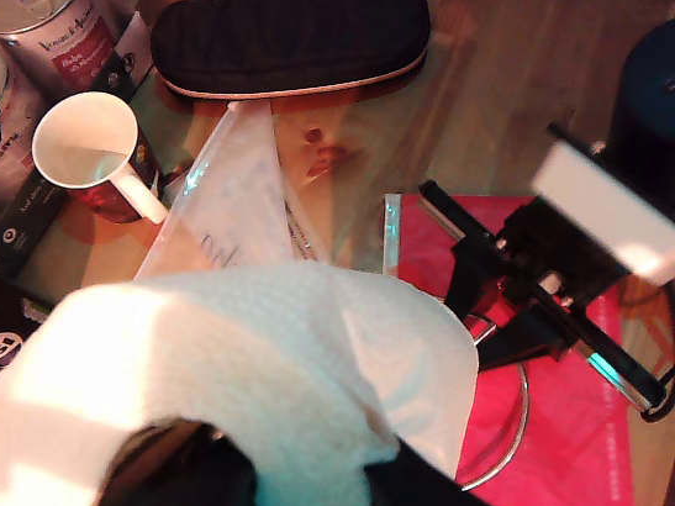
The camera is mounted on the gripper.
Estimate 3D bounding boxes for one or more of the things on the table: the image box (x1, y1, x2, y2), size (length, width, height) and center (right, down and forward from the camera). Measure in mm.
- white mug: [32, 91, 168, 223]; [99, 87, 80]; [-187, -64, 452] mm

